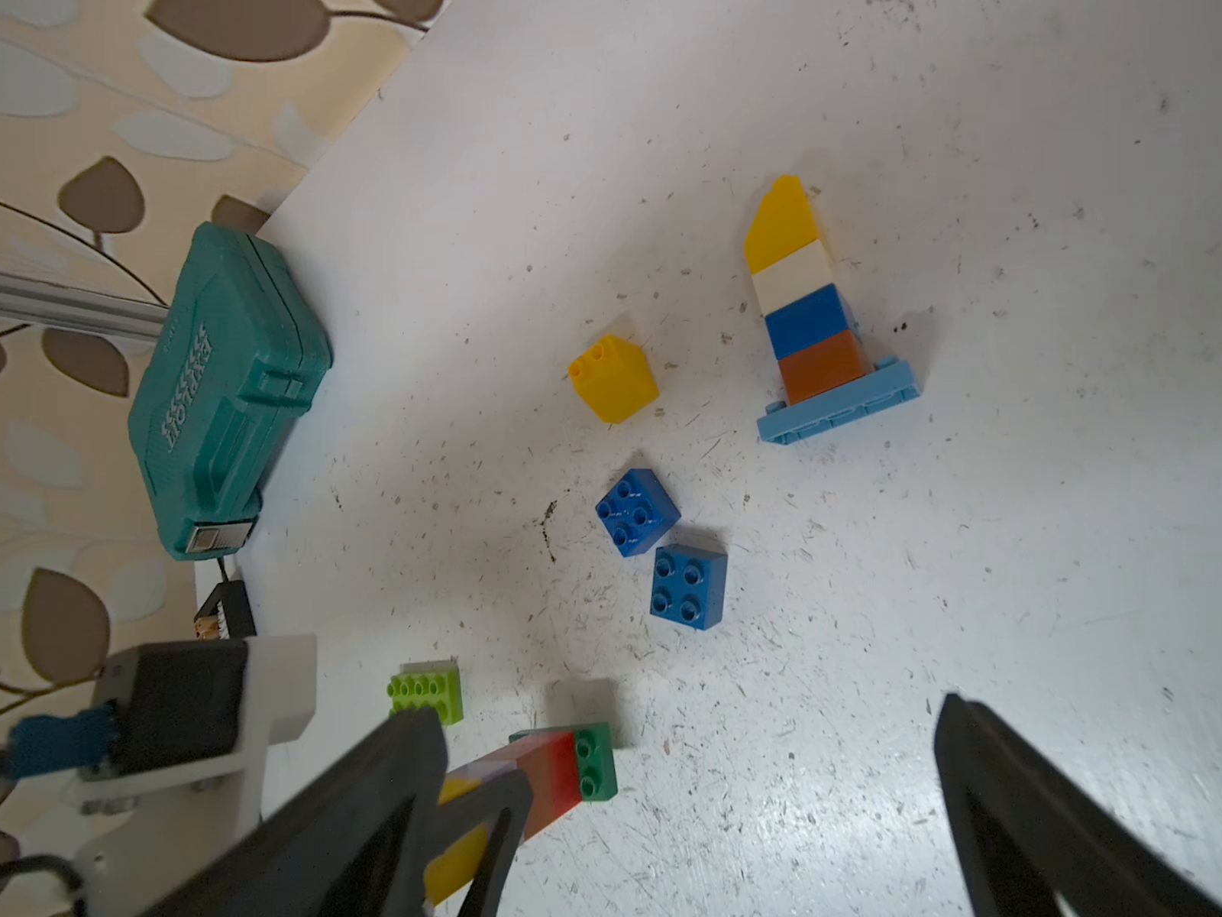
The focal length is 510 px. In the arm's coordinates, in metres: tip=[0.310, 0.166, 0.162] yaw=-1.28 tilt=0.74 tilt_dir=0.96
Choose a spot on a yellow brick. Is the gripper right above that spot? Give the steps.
Yellow brick: at (612, 379)
Where the gripper would land: (854, 601)
Gap right in the picture ≈ -0.114 m
Gap up in the picture ≈ 0.101 m
Picture right, in the arm's axes = (cos(yaw), sin(yaw)) = (cos(-1.28), sin(-1.28)) = (0.287, -0.958)
Picture up, in the arm's axes = (-sin(yaw), cos(yaw)) = (0.958, 0.287)
Move = gap right · picture right + gap up · picture up = -0.114 · (0.287, -0.958) + 0.101 · (0.958, 0.287) = (0.064, 0.138) m
Target = tip + move = (0.310, 0.166) + (0.064, 0.138) = (0.374, 0.304) m
Length of the move = √(0.064² + 0.138²) = 0.152 m
Lined up (within 0.02 m)? 0.152 ≥ 0.02, so no
